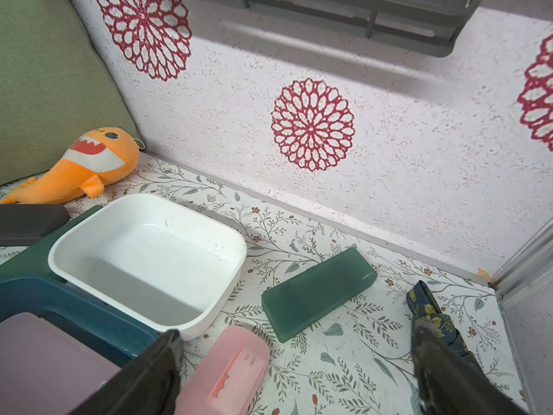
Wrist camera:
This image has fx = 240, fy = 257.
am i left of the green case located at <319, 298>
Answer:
Yep
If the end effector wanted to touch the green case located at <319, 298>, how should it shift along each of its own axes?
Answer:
Right by 0.033 m; down by 0.200 m; forward by 0.216 m
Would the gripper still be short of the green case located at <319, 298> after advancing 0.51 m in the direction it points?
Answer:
Nope
